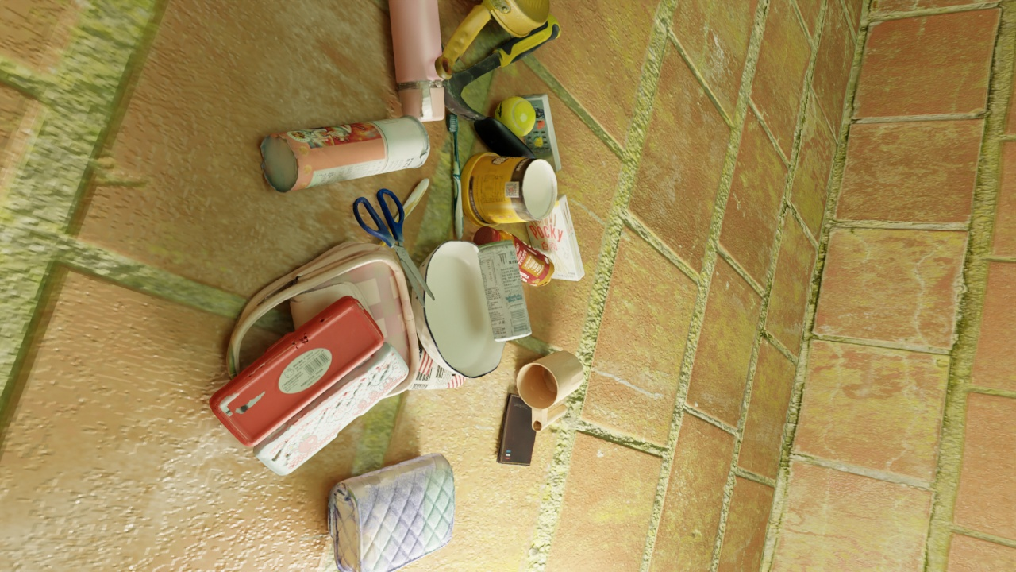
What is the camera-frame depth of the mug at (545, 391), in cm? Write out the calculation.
Opposite edges: (518, 395), (583, 367)
Real size parallel to the image plane ≈ 12.6 cm
Size in the image = √((583 - 518)² + (395 - 367)²) = 71 px
Focal length ≈ 730 px
Depth = focal length × real size / size in the image = 730 × 12.6 / 71 = 129.5 cm
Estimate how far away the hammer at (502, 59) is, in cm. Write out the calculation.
Opposite edges: (445, 106), (559, 33)
Real size parallel to the image plane ≈ 21.2 cm
Size in the image = √((559 - 445)² + (106 - 33)²) = 135 px
Depth = focal length × real size / size in the image = 730 × 21.2 / 135 = 114.6 cm
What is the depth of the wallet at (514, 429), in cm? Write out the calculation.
Opposite edges: (518, 395), (508, 464)
Real size parallel to the image plane ≈ 12.3 cm
Size in the image = √((518 - 508)² + (464 - 395)²) = 70 px
Depth = focal length × real size / size in the image = 730 × 12.3 / 70 = 128.3 cm
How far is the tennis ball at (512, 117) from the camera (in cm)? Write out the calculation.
Opposite edges: (500, 102), (533, 128)
Real size parallel to the image plane ≈ 6.7 cm
Size in the image = √((533 - 500)² + (128 - 102)²) = 42 px
Depth = focal length × real size / size in the image = 730 × 6.7 / 42 = 116.5 cm
